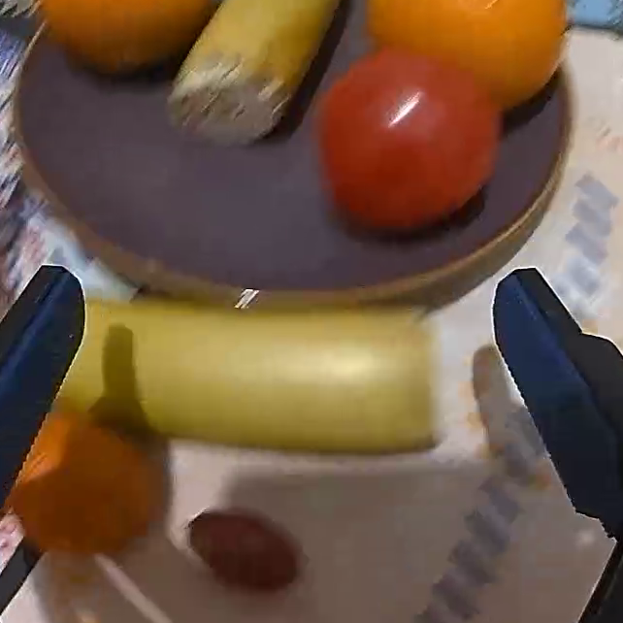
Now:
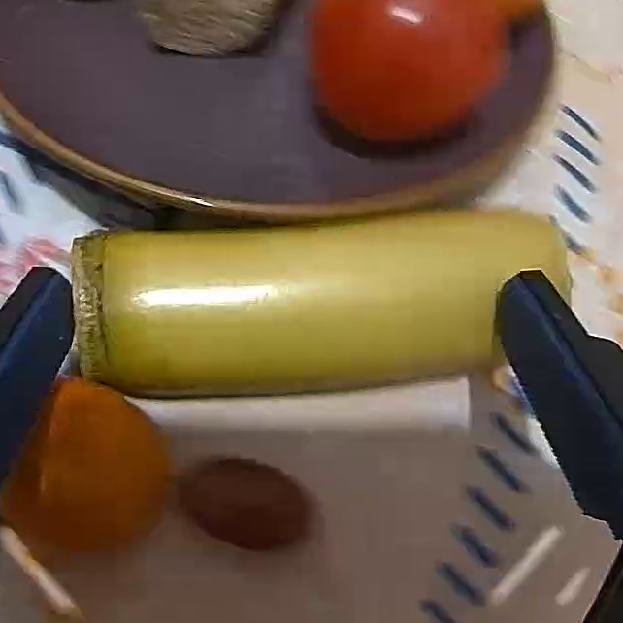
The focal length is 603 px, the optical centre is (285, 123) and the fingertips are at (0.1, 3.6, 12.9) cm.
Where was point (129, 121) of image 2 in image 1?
[161, 208]
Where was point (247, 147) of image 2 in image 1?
[264, 234]
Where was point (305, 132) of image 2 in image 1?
[317, 220]
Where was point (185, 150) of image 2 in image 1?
[208, 237]
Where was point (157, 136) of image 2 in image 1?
[185, 222]
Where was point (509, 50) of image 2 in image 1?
[515, 132]
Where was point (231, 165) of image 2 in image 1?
[247, 252]
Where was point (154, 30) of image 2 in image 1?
[183, 122]
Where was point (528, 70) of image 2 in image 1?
[542, 145]
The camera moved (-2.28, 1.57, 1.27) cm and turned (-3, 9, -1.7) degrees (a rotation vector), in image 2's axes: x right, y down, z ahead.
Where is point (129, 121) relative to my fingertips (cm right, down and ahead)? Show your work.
Match in image 1: (161, 208)
Lens distortion: small
Corrected for the turn = (161, 208) rotated by (3, -9, 1.7) degrees = (57, 174)
Parallax in x = 57 − 129 = -72 px
Pixels from centre = 57 − 285 = -228 px
Depth = (focal length × move right − pixels from centre × move ahead) ÷ parallax = (603 × (-2.28) − (-228) × 1.27) ÷ (-72) = (-1374.84 − (-289.56)) ÷ (-72) = -1085.28 ÷ (-72) = 15.1 cm
Right of the camera = (x − centre x) × depth ÷ focal length = (129 − 285) × 15.1 ÷ 603 = -3.9 cm
Down from the camera = (y − centre y) × depth ÷ focal length = (121 − 123) × 15.1 ÷ 603 = -0.1 cm
From the fingertips = (right, down, depth) − fingertips = (-3.9, -0.1, 15.1) − (0.1, 3.6, 12.9) = (-4.0, -3.7, 2.2) cm
Would the fingertips close on that exact spot? no
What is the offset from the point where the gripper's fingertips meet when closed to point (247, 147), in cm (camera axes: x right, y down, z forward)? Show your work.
Match in image 1: (264, 234)
Lens distortion: small
Corrected for the turn = (264, 234) rotated by (3, -9, 1.7) degrees = (166, 201)
Parallax in x = 166 − 247 = -81 px
Pixels from centre = 166 − 285 = -119 px
Depth = (focal length × move right − pixels from centre × move ahead) ÷ parallax = (603 × (-2.28) − (-119) × 1.27) ÷ (-81) = (-1374.84 − (-151.13)) ÷ (-81) = -1223.71 ÷ (-81) = 15.1 cm
Right of the camera = (x − centre x) × depth ÷ focal length = (247 − 285) × 15.1 ÷ 603 = -1.0 cm
Down from the camera = (y − centre y) × depth ÷ focal length = (147 − 123) × 15.1 ÷ 603 = 0.6 cm
From the fingertips = (right, down, depth) − fingertips = (-1.0, 0.6, 15.1) − (0.1, 3.6, 12.9) = (-1.1, -3.0, 2.2) cm
Would the fingertips close on that exact spot? no
